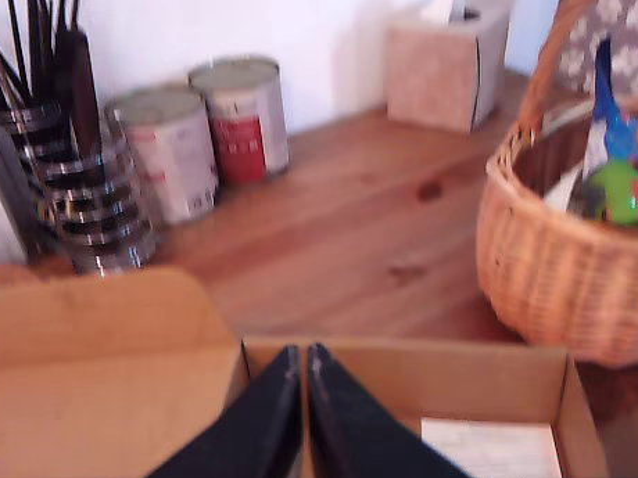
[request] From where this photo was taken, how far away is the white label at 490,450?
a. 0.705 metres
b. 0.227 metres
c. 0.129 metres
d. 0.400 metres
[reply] d
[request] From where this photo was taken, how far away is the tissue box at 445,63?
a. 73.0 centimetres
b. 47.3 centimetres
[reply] a
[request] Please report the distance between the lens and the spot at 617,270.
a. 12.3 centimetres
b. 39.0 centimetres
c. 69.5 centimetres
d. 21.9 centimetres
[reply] b
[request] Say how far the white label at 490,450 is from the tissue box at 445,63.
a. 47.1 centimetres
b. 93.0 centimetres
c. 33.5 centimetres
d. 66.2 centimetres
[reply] a
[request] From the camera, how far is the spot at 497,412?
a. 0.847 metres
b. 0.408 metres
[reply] b
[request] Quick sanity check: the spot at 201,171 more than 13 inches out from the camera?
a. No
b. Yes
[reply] b
